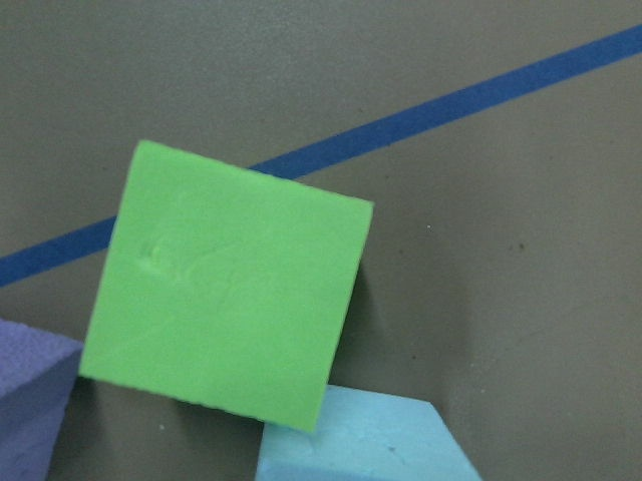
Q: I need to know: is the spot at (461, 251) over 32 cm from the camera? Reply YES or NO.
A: NO
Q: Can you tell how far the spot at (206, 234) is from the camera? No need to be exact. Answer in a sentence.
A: The camera is separated from the spot at (206, 234) by 11 cm.
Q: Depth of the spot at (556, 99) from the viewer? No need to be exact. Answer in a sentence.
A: Relative to the camera, the spot at (556, 99) sits at a depth of 17 cm.
